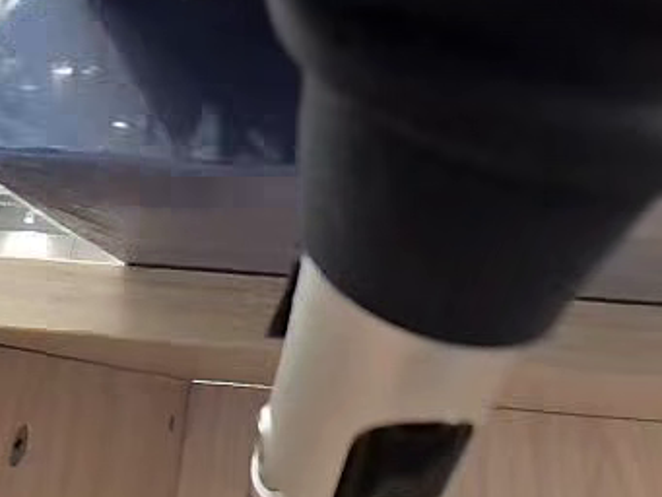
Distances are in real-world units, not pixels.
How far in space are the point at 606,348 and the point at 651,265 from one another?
0.035 metres

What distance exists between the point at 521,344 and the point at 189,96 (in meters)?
0.057

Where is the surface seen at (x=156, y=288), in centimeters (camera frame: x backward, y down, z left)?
(-13.5, 0.9, 4.0)

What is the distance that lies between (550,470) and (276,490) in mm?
362

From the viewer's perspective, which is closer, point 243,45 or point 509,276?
point 509,276

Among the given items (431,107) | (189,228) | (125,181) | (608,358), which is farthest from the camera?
(608,358)

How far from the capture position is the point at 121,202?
104mm

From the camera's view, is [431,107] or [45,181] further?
[45,181]

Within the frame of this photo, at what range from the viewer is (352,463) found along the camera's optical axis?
0.072 m

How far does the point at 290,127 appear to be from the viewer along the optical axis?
0.270 feet

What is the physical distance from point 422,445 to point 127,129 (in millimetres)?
59

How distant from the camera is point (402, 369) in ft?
0.203

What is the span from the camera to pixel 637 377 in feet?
0.481

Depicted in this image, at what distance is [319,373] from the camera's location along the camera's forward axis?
67mm

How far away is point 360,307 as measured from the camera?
64mm

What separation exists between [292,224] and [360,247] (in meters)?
0.050

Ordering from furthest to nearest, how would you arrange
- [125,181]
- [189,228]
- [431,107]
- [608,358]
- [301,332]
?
[608,358], [189,228], [125,181], [301,332], [431,107]

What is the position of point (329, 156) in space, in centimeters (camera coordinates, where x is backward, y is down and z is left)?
(-5.7, -0.9, 0.0)

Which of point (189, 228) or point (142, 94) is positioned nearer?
point (142, 94)

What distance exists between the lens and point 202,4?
8.8cm

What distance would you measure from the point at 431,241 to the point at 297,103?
38 millimetres

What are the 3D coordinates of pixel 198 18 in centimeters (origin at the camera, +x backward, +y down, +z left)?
(-8.7, -3.6, 2.0)

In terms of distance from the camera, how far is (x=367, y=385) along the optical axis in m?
0.064
